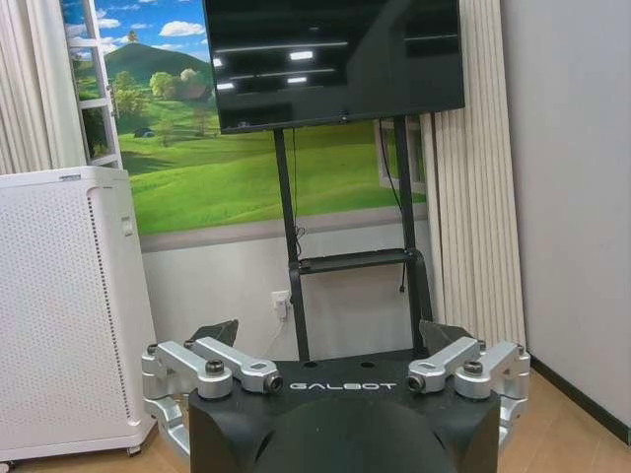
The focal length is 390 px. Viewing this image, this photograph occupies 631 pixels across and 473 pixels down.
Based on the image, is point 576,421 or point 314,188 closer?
point 576,421

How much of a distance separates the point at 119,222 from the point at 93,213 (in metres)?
0.14

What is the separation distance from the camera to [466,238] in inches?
66.15

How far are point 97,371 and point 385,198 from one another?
53.70 inches

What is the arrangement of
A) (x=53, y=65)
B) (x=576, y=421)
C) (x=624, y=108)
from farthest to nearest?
(x=53, y=65) → (x=576, y=421) → (x=624, y=108)

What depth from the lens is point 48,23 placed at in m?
1.59

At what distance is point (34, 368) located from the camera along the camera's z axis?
4.446 ft

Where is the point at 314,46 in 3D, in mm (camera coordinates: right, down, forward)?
(15, -734, 1465)

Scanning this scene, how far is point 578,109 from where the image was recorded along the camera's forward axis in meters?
1.27

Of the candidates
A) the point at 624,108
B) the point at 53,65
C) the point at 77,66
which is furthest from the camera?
the point at 77,66

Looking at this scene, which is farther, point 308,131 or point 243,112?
point 308,131

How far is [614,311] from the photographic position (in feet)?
4.02

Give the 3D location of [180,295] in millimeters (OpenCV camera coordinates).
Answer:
(-626, 272, 1869)

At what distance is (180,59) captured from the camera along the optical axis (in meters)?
1.72

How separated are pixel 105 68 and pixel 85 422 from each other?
4.850 ft

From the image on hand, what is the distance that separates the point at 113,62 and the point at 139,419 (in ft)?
4.96

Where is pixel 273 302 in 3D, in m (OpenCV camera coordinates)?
(-0.176, 0.304, 1.869)

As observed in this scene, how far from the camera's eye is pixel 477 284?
1.71 meters

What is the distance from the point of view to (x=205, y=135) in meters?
1.77

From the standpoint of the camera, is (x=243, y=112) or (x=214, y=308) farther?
(x=214, y=308)

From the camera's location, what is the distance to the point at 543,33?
138.1 centimetres

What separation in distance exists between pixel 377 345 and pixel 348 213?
2.189 feet

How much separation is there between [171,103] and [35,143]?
0.58 meters
